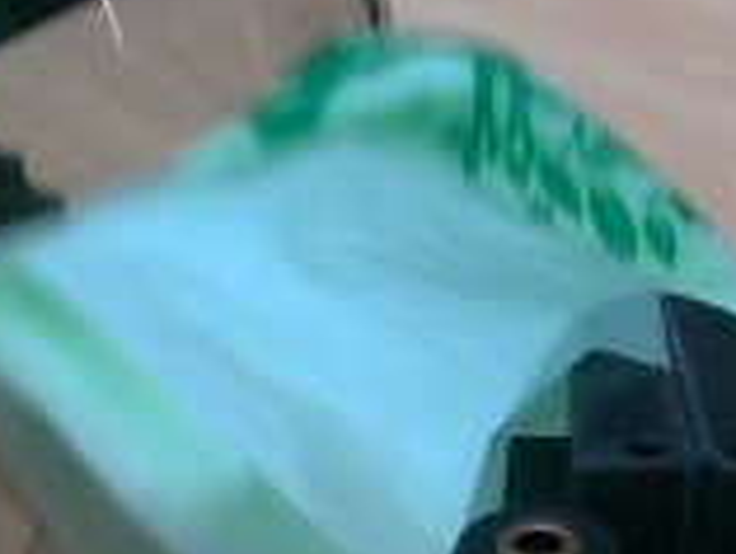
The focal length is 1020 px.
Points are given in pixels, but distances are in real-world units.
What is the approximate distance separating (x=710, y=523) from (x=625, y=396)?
17 millimetres

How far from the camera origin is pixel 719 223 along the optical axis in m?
0.38

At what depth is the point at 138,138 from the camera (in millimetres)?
302

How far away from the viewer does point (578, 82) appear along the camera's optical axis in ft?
1.54

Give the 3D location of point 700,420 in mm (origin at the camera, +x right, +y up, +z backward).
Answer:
(28, -12, -82)

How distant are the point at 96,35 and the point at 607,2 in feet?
1.02

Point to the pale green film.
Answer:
(311, 359)

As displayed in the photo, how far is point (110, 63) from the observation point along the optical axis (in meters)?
0.29

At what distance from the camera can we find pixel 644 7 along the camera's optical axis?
50.9cm

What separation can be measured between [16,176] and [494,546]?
268mm

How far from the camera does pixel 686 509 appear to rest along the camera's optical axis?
0.248ft

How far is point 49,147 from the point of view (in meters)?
0.31

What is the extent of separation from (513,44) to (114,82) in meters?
0.26

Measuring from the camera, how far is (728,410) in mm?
82

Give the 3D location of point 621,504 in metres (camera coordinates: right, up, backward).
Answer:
(0.019, -0.017, -0.076)
